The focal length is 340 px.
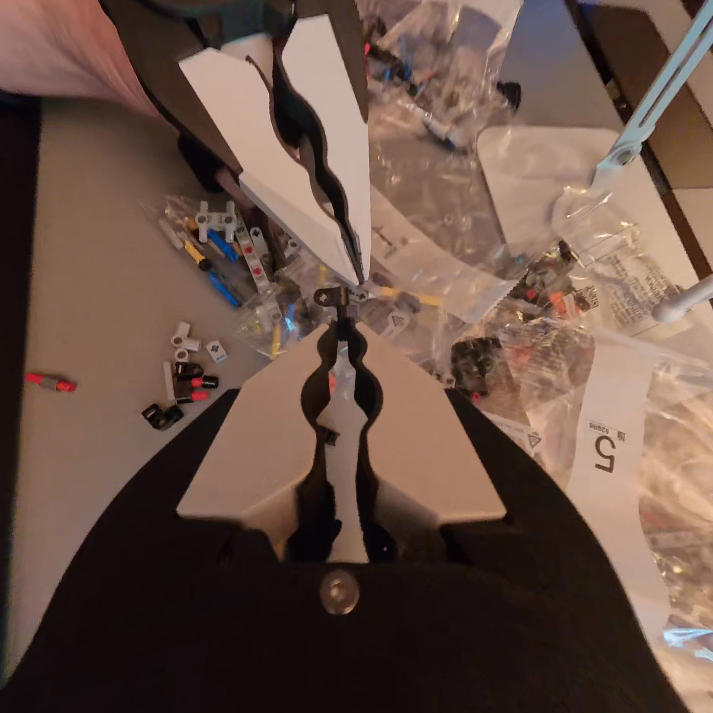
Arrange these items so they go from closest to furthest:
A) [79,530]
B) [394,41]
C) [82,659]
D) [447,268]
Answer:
[82,659]
[79,530]
[447,268]
[394,41]

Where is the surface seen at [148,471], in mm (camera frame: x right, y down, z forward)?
(-44, 24, 70)

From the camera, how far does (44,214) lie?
0.678ft

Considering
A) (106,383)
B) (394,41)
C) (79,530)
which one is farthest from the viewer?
(394,41)

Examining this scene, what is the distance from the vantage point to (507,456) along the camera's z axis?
0.252 ft

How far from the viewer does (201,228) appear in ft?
0.66

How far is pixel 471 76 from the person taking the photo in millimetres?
266

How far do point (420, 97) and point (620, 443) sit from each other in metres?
0.29

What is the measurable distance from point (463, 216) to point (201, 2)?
0.21 metres

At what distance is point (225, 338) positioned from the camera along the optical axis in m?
0.21

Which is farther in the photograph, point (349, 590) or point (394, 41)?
point (394, 41)

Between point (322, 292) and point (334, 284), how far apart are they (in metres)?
0.07

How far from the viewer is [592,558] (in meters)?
0.06

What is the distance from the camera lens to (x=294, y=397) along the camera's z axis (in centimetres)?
9.0

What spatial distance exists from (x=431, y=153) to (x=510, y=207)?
0.08 metres

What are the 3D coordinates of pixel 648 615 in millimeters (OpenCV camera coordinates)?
(135, 120, 163)

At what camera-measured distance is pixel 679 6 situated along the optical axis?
1.420ft

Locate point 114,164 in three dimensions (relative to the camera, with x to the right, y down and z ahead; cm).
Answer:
(-16.6, -13.2, 22.6)

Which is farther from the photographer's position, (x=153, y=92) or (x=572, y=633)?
(x=153, y=92)

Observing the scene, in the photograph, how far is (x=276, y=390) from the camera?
0.304 ft

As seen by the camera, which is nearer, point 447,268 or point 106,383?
point 106,383

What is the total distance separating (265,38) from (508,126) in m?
0.25

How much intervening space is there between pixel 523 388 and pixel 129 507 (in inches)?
8.14
